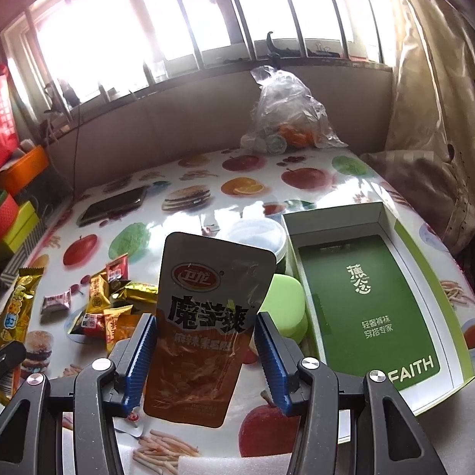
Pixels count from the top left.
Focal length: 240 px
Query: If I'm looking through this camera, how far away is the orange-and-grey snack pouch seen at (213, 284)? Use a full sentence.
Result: The orange-and-grey snack pouch seen at (213, 284) sits 4.3 inches from the camera.
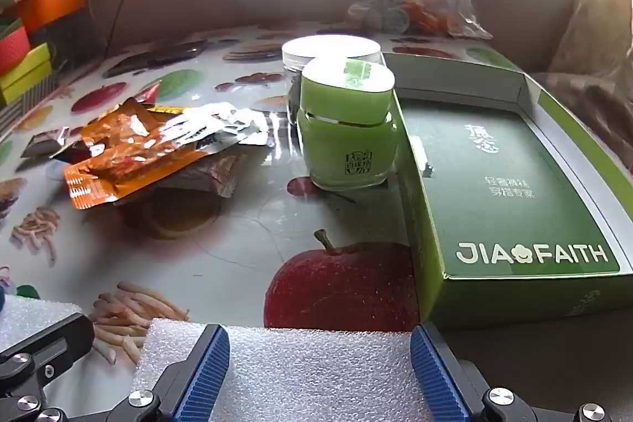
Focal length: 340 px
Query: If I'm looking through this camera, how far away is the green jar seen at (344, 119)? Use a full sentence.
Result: The green jar seen at (344, 119) sits 6.2 inches from the camera.
